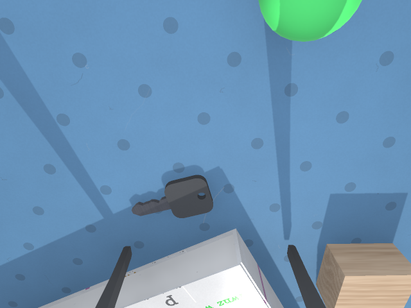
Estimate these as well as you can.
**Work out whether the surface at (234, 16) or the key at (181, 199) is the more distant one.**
The key at (181, 199), by depth.

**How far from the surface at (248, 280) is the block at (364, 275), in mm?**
I'd say 57 millimetres.

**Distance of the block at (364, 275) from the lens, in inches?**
5.0 inches.

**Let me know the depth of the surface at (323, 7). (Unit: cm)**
Maybe 6.8 centimetres.

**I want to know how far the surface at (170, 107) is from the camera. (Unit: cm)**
The camera is 10.9 centimetres from the surface at (170, 107).

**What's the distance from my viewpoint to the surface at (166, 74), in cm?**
The depth is 10.3 centimetres.

